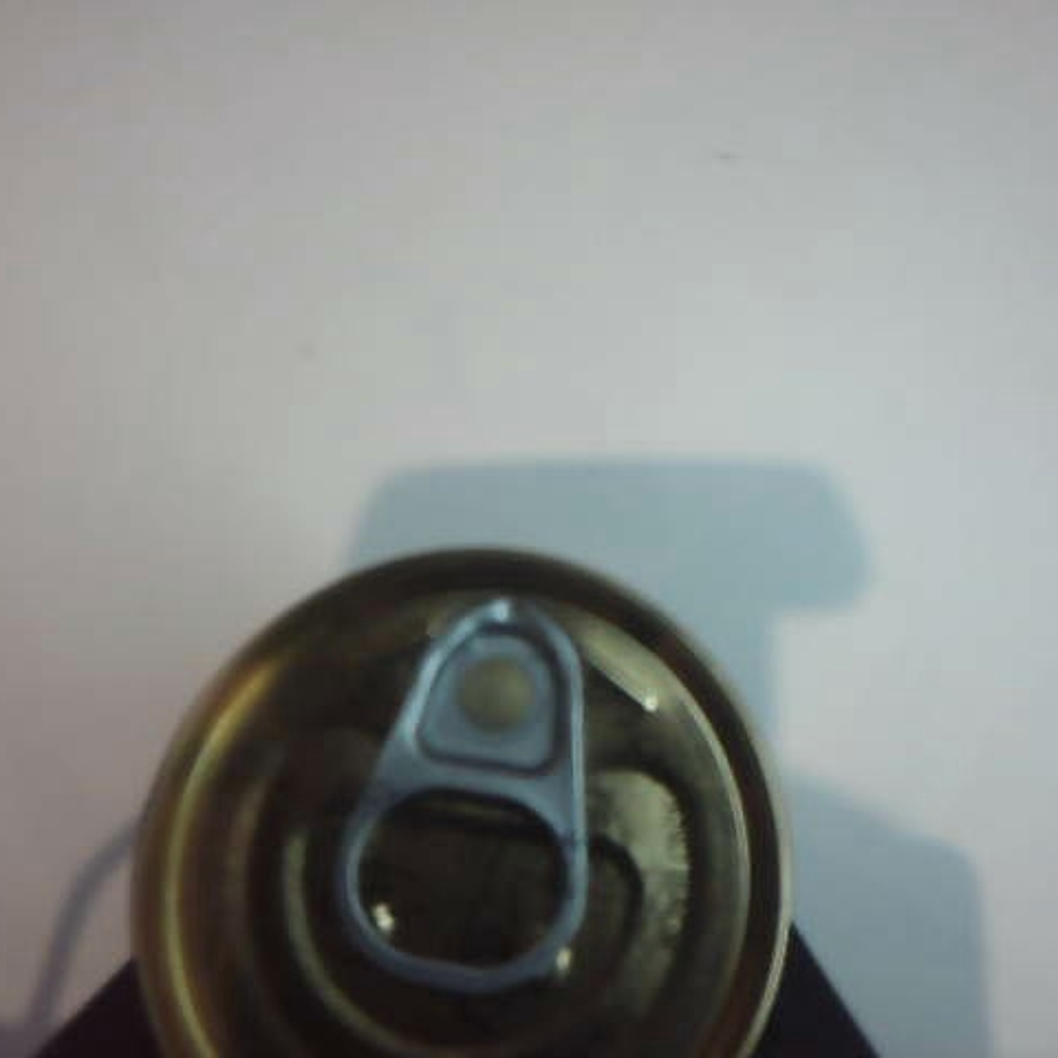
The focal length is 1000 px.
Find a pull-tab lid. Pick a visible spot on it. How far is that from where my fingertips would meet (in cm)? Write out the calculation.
Where the fingertips would meet: at (489, 916), depth ≈ 9.6 cm
Pull-tab lid: at (461, 816), depth ≈ 8.6 cm
Ahead = object depth − fingertip depth = 8.6 − 9.6 = -1.0 cm
Right of the fingertips ≈ -0.1 cm
Down from the fingertips ≈ -1.2 cm
Straight-line distance = √(ahead² + right² + down²) = √((-1.0)² + (-0.1)² + (-1.2)²) = 1.6 cm
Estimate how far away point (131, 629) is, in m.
0.17
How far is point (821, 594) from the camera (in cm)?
16.2
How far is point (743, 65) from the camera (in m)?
0.19
